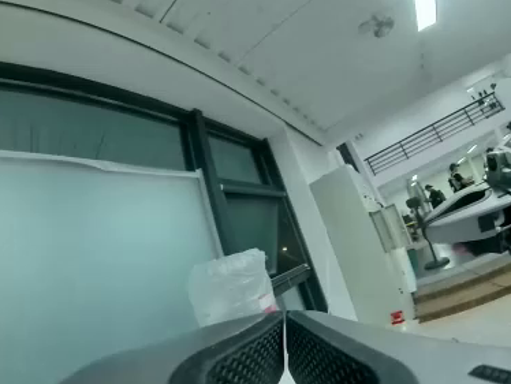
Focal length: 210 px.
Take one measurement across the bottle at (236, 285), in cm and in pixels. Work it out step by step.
Real size ≈ 26.5 cm
Edges: (188, 297), (269, 278)
Size in pixels = √((269 - 188)² + (297 - 278)²) = 83 px
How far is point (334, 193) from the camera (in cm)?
181.1
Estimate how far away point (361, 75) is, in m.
2.024
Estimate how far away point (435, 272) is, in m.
2.505
